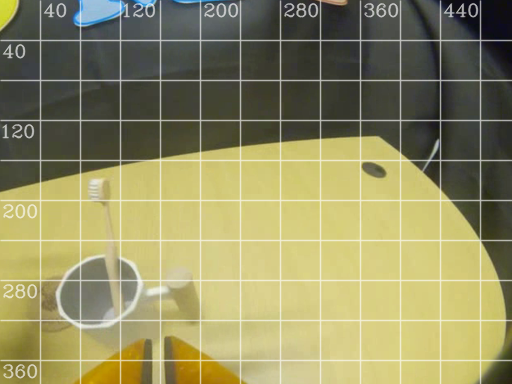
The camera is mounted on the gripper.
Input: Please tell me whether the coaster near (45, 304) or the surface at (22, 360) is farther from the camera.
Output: The coaster near (45, 304)
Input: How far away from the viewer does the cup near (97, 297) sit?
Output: 20.0 cm
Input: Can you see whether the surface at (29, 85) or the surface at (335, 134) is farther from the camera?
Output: The surface at (335, 134)
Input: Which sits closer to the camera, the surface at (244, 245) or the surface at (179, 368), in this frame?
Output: The surface at (179, 368)
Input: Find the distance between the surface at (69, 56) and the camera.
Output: 37.6 cm
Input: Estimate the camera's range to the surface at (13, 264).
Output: 25.1 cm
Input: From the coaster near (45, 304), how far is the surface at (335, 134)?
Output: 71.0 cm
